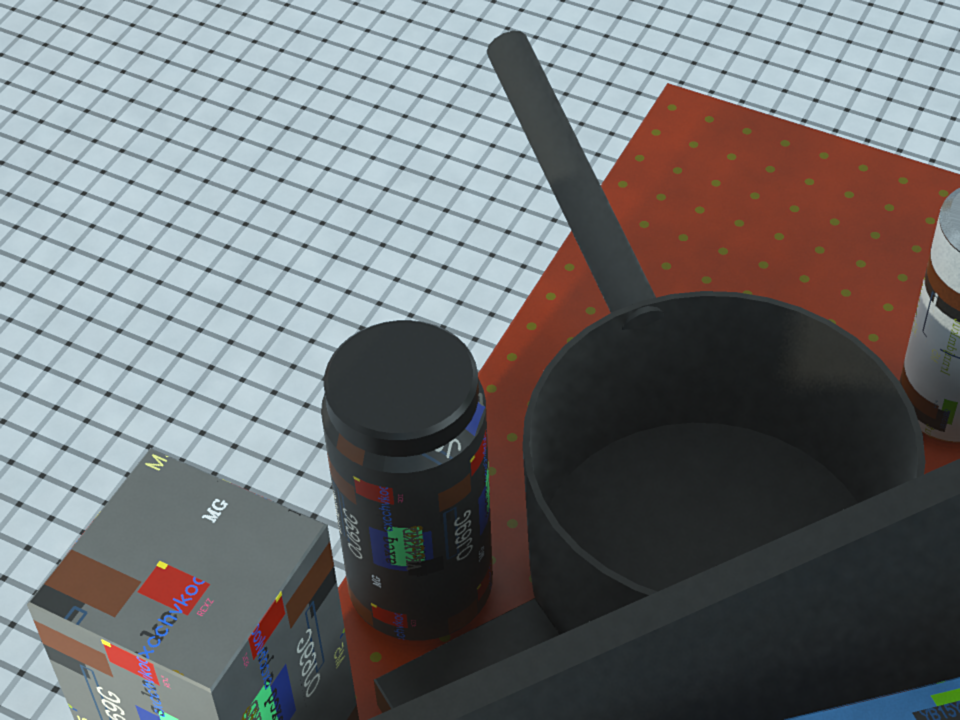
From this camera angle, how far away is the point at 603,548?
84.7 cm

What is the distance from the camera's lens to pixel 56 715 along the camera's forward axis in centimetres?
163.9

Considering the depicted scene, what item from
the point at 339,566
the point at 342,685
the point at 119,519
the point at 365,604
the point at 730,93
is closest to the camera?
the point at 119,519

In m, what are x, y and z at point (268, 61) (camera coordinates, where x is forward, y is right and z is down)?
(2.200, -0.257, -0.362)

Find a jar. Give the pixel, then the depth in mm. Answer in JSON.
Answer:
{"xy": [410, 477], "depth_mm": 721}

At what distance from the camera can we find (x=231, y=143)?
2.110m

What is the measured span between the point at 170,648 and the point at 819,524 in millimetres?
237

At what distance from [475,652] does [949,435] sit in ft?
0.858

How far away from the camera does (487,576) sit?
2.678 feet

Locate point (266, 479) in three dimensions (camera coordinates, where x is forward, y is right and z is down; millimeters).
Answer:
(1801, -212, 119)

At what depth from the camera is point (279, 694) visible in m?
0.613

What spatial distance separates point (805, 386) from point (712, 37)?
1.424 metres

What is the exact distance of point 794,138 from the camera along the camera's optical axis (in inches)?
40.36

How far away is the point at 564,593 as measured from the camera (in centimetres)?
77.5

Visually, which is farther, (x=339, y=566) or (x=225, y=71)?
(x=225, y=71)

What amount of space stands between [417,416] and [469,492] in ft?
0.179

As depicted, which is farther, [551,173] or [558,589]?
[551,173]

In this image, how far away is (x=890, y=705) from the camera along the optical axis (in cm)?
65.9
